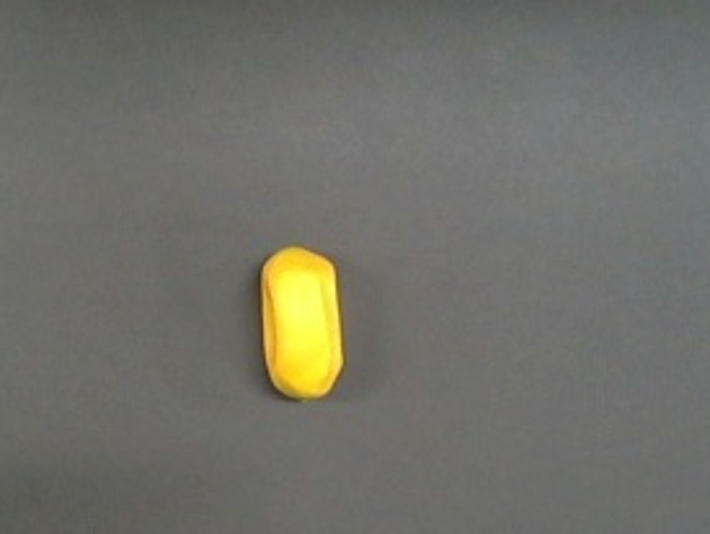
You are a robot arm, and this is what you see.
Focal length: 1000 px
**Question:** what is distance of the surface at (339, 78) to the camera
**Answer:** The surface at (339, 78) is at a depth of 56.2 cm.

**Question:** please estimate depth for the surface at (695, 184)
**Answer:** The distance between the lens and the surface at (695, 184) is 58.4 cm.

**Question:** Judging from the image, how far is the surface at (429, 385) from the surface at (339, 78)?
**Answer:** The real-world distance between the surface at (429, 385) and the surface at (339, 78) is approximately 18.0 cm.

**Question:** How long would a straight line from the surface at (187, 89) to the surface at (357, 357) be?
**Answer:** Between the surface at (187, 89) and the surface at (357, 357), the distance is 17.8 cm.

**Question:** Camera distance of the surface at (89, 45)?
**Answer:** Seen from the camera, the surface at (89, 45) lies at a depth of 54.7 cm.

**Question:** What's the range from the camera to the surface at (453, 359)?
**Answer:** The distance from the camera to the surface at (453, 359) is 57.7 cm.

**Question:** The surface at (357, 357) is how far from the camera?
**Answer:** Seen from the camera, the surface at (357, 357) lies at a depth of 57.1 cm.

